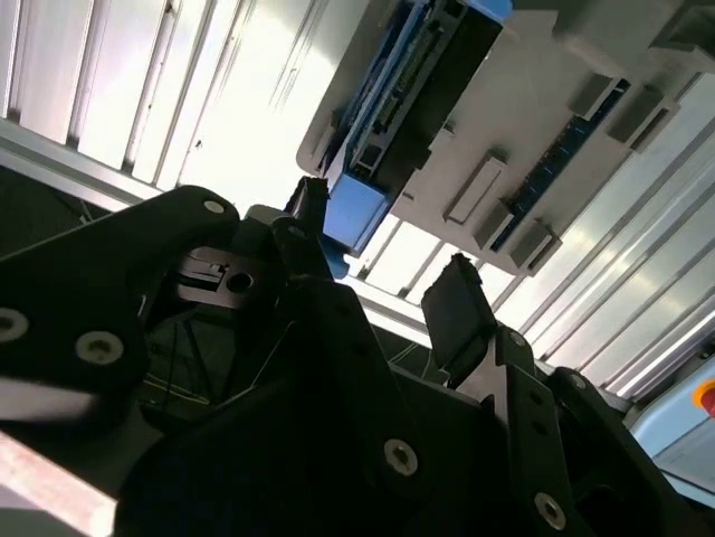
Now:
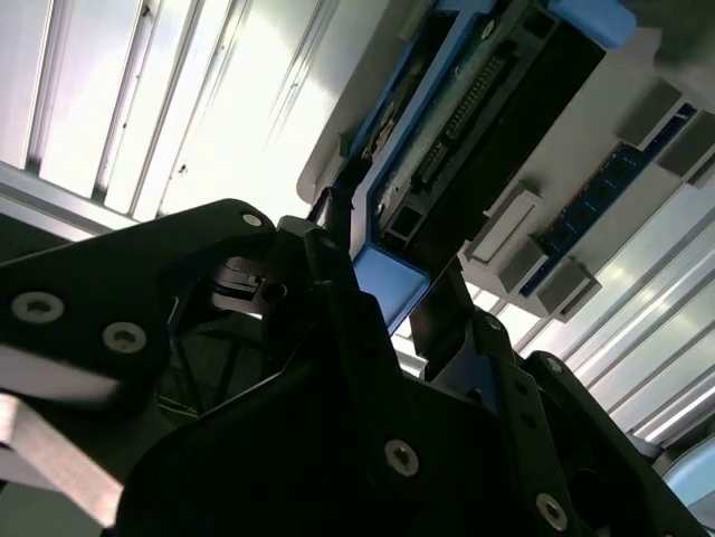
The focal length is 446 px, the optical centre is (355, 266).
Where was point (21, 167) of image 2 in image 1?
[63, 143]
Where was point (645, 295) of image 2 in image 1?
[606, 256]
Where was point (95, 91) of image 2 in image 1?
[126, 76]
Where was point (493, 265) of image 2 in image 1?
[468, 226]
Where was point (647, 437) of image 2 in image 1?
[618, 392]
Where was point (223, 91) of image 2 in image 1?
[234, 75]
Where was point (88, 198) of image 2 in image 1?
[119, 170]
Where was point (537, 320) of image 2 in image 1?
[512, 279]
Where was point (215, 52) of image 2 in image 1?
[226, 41]
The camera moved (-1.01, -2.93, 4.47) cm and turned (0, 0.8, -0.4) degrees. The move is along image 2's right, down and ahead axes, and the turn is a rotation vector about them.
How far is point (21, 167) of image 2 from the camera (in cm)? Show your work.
Match in image 1: (63, 143)
Lens distortion: small
With the camera's turn undone = (63, 143) rotated by (0, -0.8, 0.4) degrees = (55, 140)
Parallax in x = 55 - 21 = 34 px
Pixels from centre = 55 - 355 = -300 px
Depth = (focal length * move right - pixels from centre * move ahead) / parallax = (446 * (-1.01) - (-300) * 4.47) / 34 = (-450.46 - (-1341)) / 34 = 890.54 / 34 = 26.2 cm
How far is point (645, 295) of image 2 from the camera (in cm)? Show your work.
Match in image 1: (606, 256)
Lens distortion: small
With the camera's turn undone = (606, 256) rotated by (0, -0.8, 0.4) degrees = (598, 258)
Parallax in x = 598 - 645 = -47 px
Pixels from centre = 598 - 355 = 243 px
Depth = (focal length * move right - pixels from centre * move ahead) / parallax = (446 * (-1.01) - 243 * 4.47) / (-47) = (-450.46 - 1086.21) / (-47) = -1536.67 / (-47) = 32.7 cm
